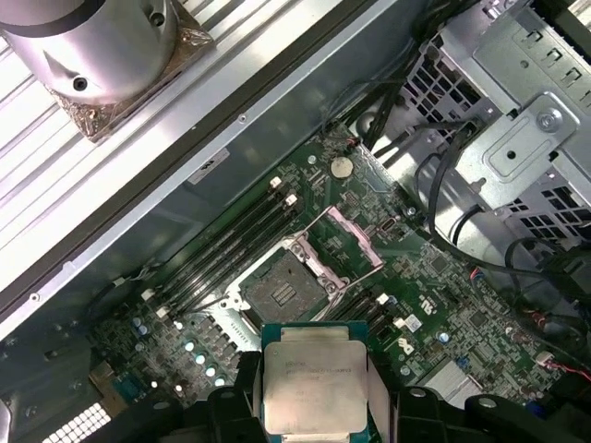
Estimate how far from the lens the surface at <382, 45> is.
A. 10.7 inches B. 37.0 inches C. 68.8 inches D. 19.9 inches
A

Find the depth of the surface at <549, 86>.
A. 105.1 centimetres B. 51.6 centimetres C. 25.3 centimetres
C

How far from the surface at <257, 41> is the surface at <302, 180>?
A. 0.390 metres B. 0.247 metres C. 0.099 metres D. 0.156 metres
D

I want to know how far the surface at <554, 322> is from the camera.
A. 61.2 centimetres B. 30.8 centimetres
B

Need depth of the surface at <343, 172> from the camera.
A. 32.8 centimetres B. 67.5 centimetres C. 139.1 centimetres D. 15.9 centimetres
A

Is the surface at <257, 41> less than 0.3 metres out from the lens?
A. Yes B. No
B

